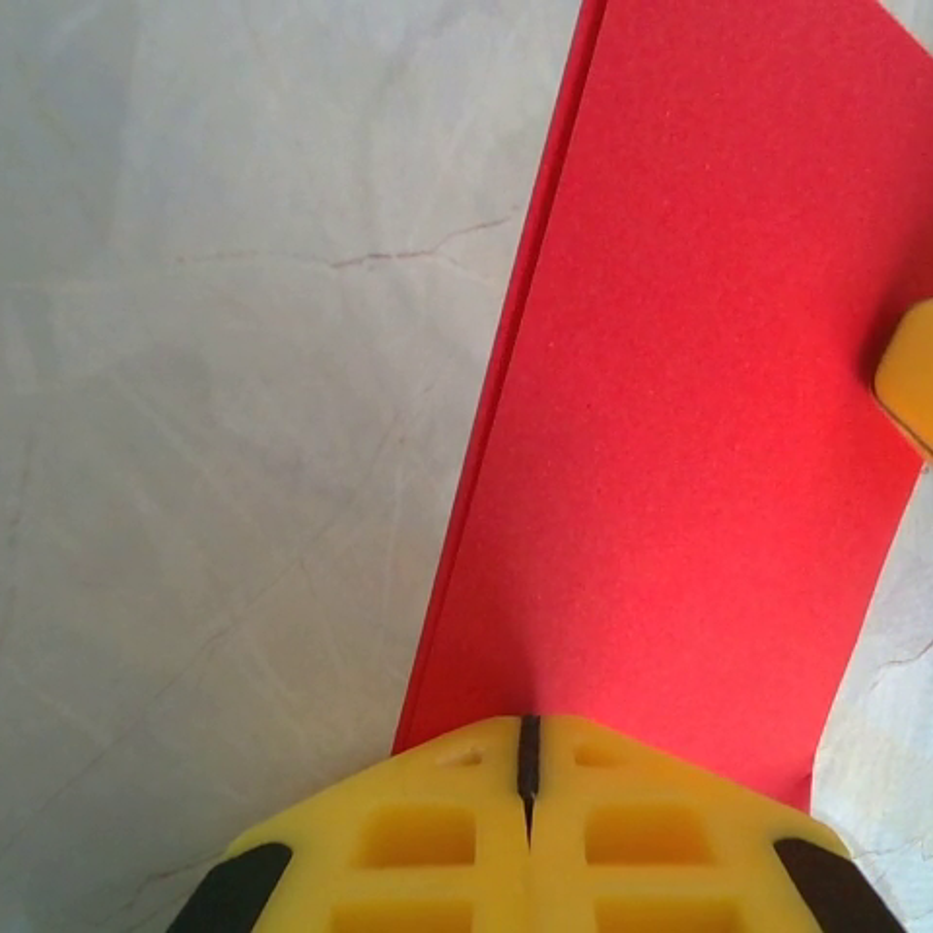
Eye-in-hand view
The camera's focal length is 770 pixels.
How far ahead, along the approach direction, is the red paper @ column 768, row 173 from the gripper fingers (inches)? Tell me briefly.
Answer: That'd be 0.9 inches.
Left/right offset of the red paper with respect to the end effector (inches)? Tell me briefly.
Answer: That's 1.1 inches to the right.
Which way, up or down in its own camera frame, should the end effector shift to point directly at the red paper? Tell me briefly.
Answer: Up, in the camera frame.
